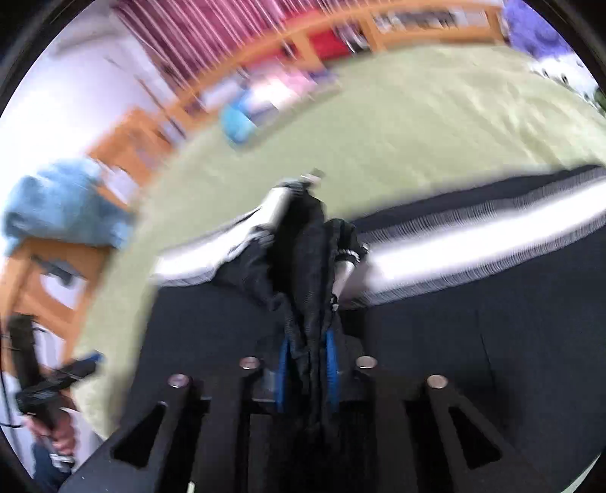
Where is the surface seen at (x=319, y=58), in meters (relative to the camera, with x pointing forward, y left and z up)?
(0.676, -0.044, 0.789)

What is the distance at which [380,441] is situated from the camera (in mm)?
45

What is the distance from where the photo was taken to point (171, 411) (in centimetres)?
5.1

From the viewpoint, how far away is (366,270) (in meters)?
0.177

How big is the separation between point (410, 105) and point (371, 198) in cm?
25.8

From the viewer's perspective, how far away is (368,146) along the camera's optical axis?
0.297m

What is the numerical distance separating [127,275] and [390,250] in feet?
1.910

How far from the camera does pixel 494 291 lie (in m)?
0.124

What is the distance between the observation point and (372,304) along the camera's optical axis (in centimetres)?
16.7

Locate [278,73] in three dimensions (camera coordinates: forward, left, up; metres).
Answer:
(0.558, 0.092, 0.576)

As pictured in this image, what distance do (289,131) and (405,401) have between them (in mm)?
518

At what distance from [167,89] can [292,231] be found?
285.1 centimetres

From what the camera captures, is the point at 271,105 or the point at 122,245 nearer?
the point at 271,105

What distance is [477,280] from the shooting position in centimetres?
13.5

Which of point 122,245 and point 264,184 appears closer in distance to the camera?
point 264,184

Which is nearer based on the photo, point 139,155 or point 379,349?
point 379,349

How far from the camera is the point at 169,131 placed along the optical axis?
956 mm

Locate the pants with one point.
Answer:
(303,272)
